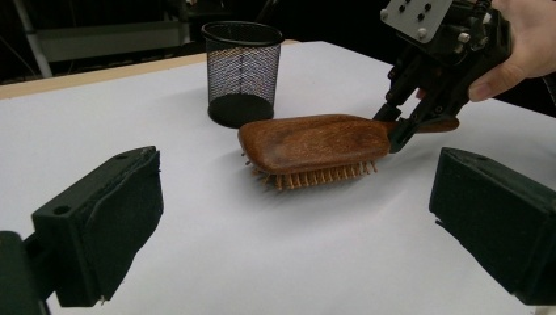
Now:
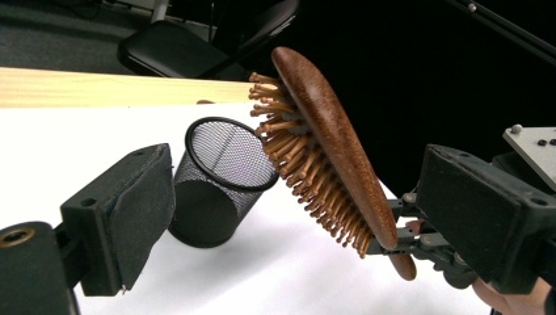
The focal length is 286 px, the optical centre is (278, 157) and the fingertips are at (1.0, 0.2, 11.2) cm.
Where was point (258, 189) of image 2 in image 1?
[274, 43]
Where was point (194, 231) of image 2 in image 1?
[236, 116]
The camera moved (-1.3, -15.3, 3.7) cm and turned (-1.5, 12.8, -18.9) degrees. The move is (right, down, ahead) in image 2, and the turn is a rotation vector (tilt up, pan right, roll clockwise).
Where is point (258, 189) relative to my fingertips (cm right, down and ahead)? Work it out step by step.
Match in image 1: (274, 43)
Lens distortion: small
Without the rotation = (274, 43) rotated by (1.5, -12.8, 18.9) degrees = (250, 27)
Parallax in y = 27 - 189 = -162 px
Pixels from centre = 27 - 157 = -130 px
Depth = (focal length * move down - pixels from centre * move ahead) / parallax = (286 * (-15.3) - (-130) * 3.7) / (-162) = (-4375.8 - (-481)) / (-162) = -3894.8 / (-162) = 24.0 cm
Right of the camera = (x - centre x) * depth / focal length = (258 - 278) * 24.0 / 286 = -1.7 cm
Down from the camera = (y - centre y) * depth / focal length = (189 - 157) * 24.0 / 286 = 2.7 cm
Offset = (right, down, depth) - fingertips = (-1.7, 2.7, 24.0) - (1.0, 0.2, 11.2) = (-2.7, 2.5, 12.8) cm
Between the fingers? no
